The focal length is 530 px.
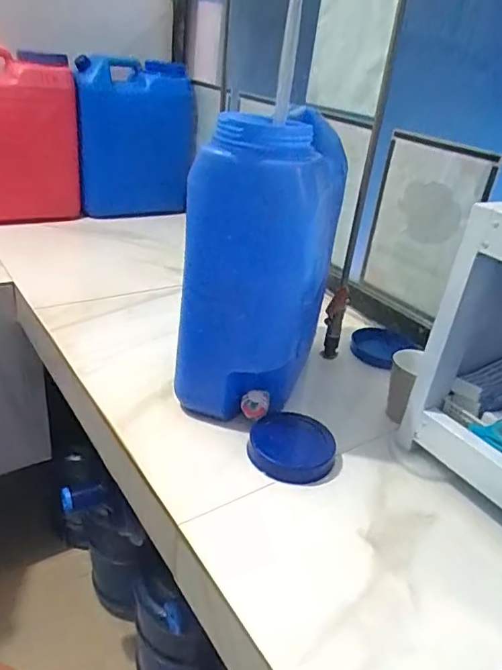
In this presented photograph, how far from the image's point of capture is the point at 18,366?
1.08 metres

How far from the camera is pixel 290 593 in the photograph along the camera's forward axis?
1.823 ft

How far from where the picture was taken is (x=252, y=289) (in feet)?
2.17

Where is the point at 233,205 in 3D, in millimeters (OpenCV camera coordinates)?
(-21, -159, 642)

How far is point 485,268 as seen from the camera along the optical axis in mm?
638

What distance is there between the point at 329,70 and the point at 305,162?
56.7cm

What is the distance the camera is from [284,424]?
734 mm

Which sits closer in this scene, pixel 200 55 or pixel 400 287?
pixel 400 287

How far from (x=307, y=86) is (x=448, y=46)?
0.29 metres

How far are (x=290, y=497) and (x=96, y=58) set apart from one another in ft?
3.91

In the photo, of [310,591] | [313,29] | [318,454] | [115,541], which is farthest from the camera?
[115,541]

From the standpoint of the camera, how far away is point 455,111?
112.1cm

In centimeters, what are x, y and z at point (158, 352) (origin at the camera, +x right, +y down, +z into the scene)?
(-16.0, 3.0, 91.1)

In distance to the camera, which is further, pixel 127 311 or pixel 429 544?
pixel 127 311

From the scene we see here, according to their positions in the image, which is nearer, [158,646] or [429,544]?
[429,544]

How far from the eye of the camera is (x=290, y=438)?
71.1 centimetres

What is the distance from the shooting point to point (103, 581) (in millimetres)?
1364

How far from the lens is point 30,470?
1388 mm

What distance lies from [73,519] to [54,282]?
0.67 meters

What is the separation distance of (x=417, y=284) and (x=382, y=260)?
95 millimetres

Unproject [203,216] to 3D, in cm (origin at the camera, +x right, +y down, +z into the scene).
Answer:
(-5.9, -14.8, 65.7)

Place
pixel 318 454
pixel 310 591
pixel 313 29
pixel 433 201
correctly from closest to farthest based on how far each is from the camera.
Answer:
pixel 310 591
pixel 318 454
pixel 433 201
pixel 313 29

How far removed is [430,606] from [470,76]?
1.00 metres
